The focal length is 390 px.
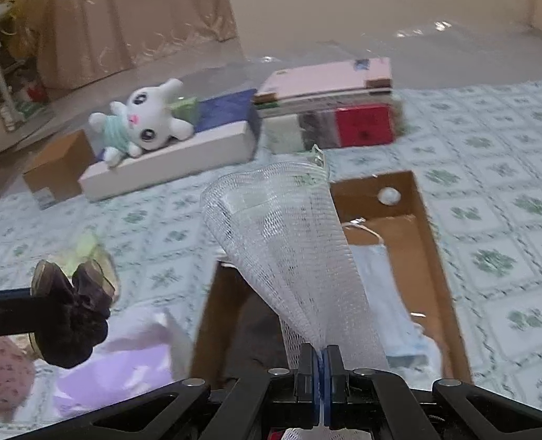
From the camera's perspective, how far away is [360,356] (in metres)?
0.14

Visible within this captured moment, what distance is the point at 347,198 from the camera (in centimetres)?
46.5

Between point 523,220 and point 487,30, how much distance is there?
1.20 meters

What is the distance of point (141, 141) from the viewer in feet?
2.28

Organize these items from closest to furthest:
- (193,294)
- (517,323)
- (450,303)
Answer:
(450,303) < (517,323) < (193,294)

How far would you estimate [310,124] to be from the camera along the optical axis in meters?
0.66

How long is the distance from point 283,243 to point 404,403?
3.20 inches

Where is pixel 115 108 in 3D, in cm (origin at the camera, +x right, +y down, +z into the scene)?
(-30.4, -21.9, 70.0)

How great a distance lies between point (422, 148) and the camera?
59.3 cm

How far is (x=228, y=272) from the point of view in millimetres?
394

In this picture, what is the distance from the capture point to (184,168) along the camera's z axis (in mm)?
705

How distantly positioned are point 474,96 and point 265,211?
30.37 inches

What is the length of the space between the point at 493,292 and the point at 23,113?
7.615ft

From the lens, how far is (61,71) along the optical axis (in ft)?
6.96

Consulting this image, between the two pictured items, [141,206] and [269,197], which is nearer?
[269,197]

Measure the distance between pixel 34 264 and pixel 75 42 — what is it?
6.511 ft

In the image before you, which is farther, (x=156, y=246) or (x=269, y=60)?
(x=269, y=60)

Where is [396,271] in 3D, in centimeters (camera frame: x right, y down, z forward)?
(13.3, 5.5, 40.2)

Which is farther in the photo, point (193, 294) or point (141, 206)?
point (141, 206)

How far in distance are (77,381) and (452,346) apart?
330mm

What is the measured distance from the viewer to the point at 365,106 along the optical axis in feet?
2.00

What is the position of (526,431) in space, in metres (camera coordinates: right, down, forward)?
(0.045, 0.037, 0.052)

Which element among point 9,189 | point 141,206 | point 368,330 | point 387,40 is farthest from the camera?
point 387,40
